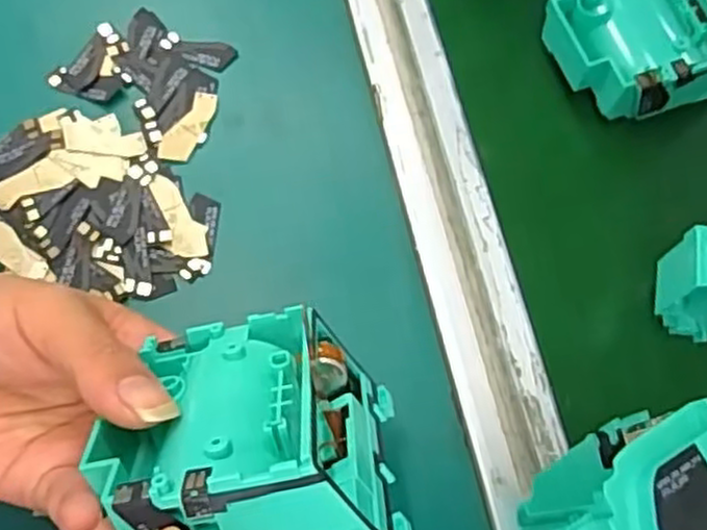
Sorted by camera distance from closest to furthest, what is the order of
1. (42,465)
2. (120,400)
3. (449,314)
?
(120,400) < (42,465) < (449,314)

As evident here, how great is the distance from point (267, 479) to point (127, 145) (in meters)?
0.213

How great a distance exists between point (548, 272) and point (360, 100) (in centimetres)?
11.6

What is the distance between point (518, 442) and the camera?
30.9cm

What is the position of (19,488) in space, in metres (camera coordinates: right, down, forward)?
(-0.102, 0.068, 0.228)

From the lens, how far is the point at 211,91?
35.3 centimetres

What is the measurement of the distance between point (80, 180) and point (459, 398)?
189mm

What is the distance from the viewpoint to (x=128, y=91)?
0.352 metres

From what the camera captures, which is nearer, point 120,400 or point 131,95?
point 120,400

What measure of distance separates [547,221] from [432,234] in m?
0.057

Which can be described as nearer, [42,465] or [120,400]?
[120,400]

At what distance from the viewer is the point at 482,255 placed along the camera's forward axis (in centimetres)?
33.6

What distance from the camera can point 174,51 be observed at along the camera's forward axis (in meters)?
0.359

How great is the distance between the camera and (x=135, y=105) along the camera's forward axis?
34.9 centimetres

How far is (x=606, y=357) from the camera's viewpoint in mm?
333

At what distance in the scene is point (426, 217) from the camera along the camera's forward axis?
1.111 feet

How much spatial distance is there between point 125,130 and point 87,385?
17.1cm

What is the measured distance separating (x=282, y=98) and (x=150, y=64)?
0.213 feet

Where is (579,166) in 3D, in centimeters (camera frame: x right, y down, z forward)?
(10.2, -4.5, 35.8)

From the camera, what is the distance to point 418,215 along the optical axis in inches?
13.35

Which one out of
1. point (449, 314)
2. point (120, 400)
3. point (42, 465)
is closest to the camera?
point (120, 400)

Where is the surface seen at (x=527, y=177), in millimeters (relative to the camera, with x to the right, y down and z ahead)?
(80, -40, 361)

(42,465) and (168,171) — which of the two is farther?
(168,171)
